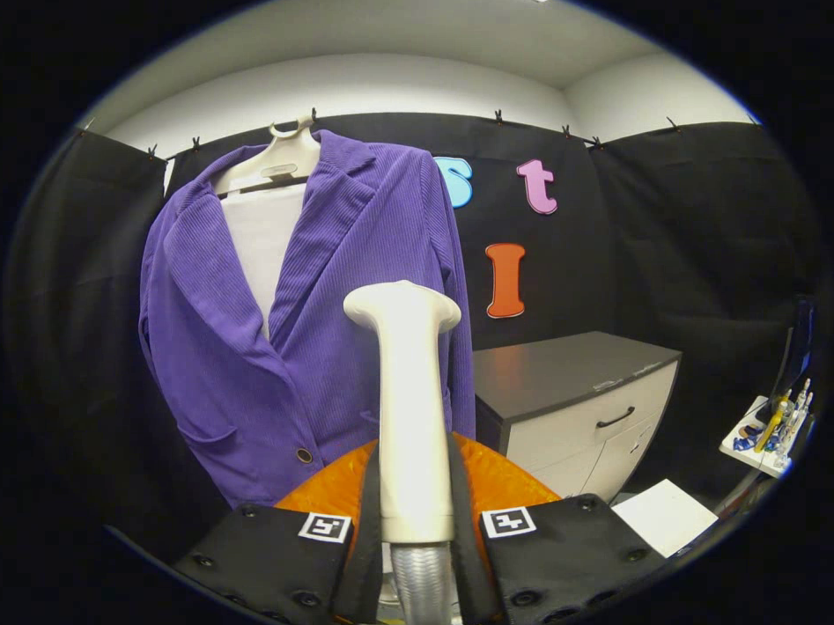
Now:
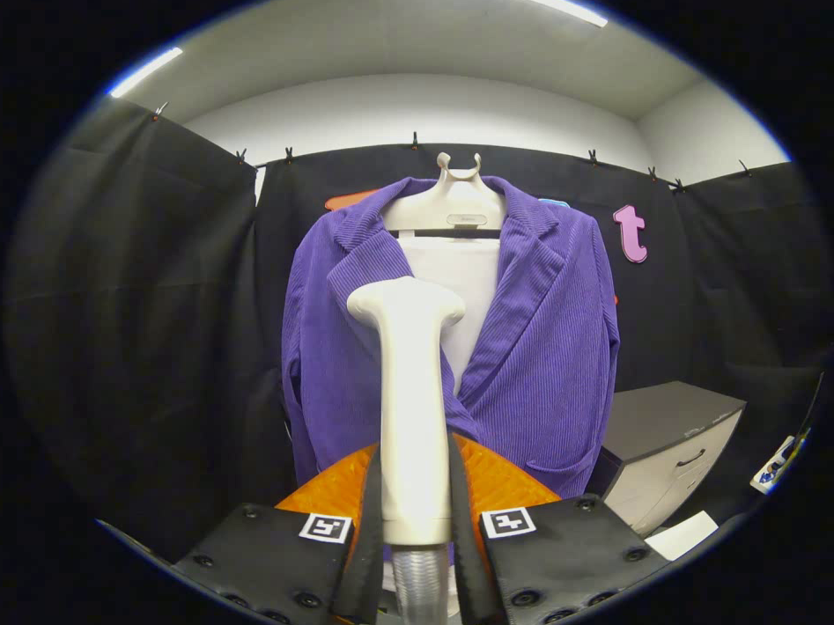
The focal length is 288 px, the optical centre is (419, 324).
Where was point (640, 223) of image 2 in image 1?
[548, 176]
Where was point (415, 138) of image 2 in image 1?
[314, 113]
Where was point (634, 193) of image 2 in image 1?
[544, 149]
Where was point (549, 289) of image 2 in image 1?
[356, 219]
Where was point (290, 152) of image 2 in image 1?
[196, 141]
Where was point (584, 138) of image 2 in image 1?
[501, 103]
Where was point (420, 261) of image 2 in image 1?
[237, 214]
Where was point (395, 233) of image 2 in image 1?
[223, 195]
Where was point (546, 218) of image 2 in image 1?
[362, 156]
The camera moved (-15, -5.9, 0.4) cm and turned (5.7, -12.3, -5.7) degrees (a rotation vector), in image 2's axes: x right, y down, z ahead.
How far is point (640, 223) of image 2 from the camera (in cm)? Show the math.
Match in image 1: (548, 176)
Lens distortion: too large to triangulate
Estimated depth ≈ 97.7 cm
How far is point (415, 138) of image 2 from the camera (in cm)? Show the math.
Match in image 1: (314, 113)
Lens distortion: too large to triangulate
Estimated depth ≈ 106.0 cm
